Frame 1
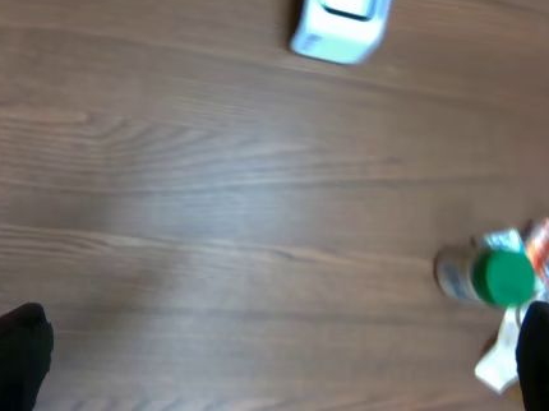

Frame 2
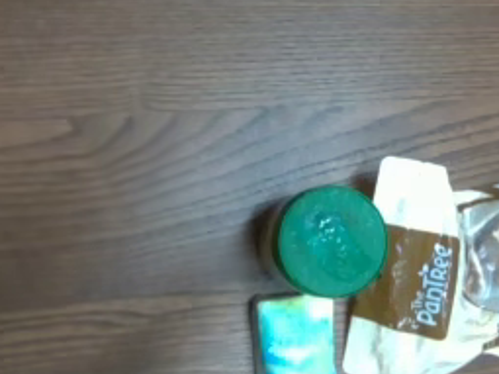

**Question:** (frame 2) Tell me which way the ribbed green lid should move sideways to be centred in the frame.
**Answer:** Left

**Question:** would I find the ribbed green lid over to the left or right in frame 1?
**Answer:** Right

